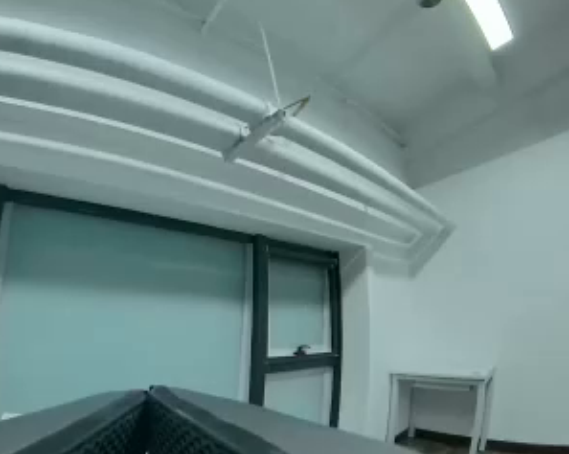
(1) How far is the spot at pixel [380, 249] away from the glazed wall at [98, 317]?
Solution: ~2.47 m
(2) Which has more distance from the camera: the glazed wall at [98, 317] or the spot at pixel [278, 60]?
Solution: The spot at pixel [278, 60]
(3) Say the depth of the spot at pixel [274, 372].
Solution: ~2.06 m
